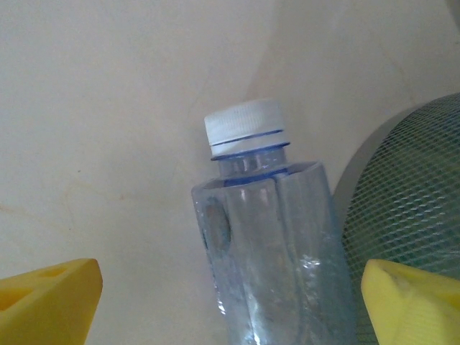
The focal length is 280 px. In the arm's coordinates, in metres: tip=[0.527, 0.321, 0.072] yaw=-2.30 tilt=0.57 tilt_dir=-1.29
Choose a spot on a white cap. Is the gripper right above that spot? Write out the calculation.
White cap: pixel (244, 126)
Going straight down, the gripper lands at: (219, 260)
Error right in the picture ~ 0.007 m
Error up in the picture ~ 0.051 m
Picture right, in the arm's axes = (cos(yaw), sin(yaw)) = (cos(-2.30), sin(-2.30)) = (-0.666, -0.746)
Picture up, in the arm's axes = (-sin(yaw), cos(yaw)) = (0.746, -0.666)
Move = error right * picture right + error up * picture up = 0.007 * (-0.666, -0.746) + 0.051 * (0.746, -0.666) = (0.033, -0.039) m
Target = tip + move = (0.527, 0.321) + (0.033, -0.039) = (0.560, 0.282) m
Distance to move = sqrt(0.033**2 + (-0.039)**2) = 0.051 m
Lined up (within 0.02 m)? 0.051 >= 0.02, so no
